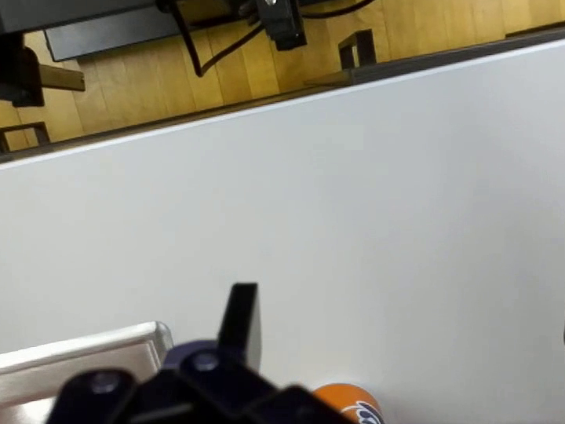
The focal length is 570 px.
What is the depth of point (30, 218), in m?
0.334
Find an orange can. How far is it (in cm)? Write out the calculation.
Position in the image: (351, 400)
Edge pixels: (328, 384), (384, 423)
Size in pixels = sqrt((384 - 328)^2 + (423 - 384)^2) = 68 px
True size: about 4.1 cm
Depth = focal length * true size / size in pixels = 570 * 4.1 / 68 = 34.4 cm
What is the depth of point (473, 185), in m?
0.338
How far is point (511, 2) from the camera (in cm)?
113.1
